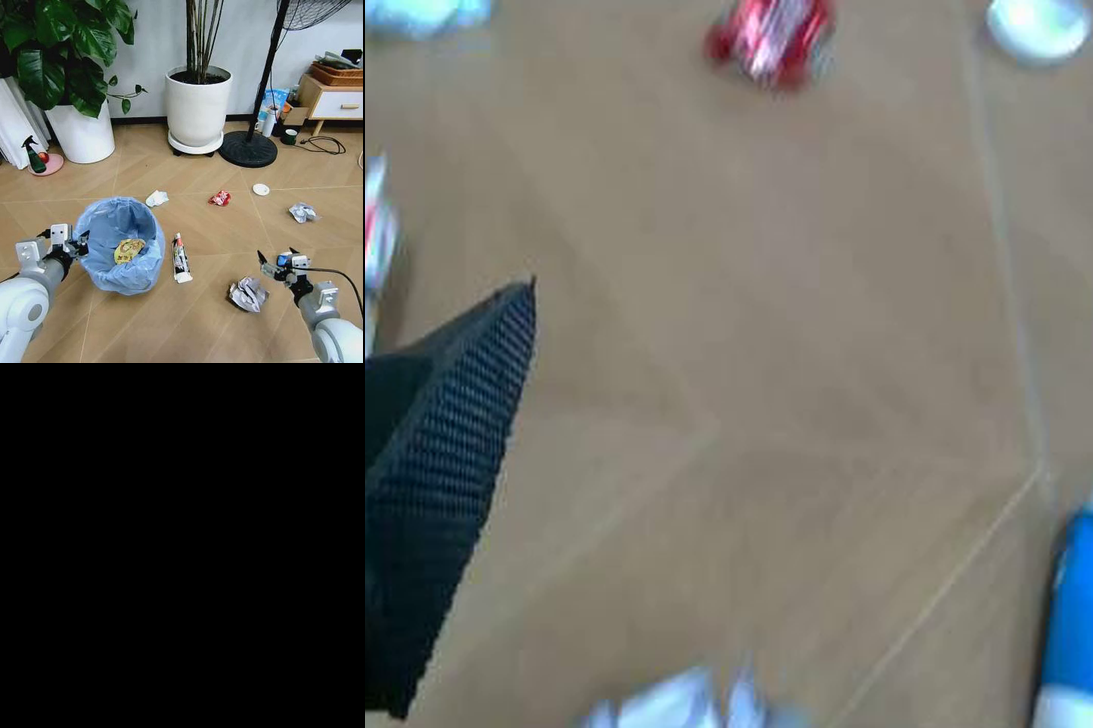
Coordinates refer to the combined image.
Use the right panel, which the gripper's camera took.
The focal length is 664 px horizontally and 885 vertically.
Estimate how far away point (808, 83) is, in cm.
61.7
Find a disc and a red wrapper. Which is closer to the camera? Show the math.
Disc: at (1036, 19), depth: about 65.3 cm
Red wrapper: at (777, 19), depth: about 59.2 cm
Depths: 59.2 < 65.3
Answer: red wrapper
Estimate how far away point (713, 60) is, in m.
0.64
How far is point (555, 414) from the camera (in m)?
0.42
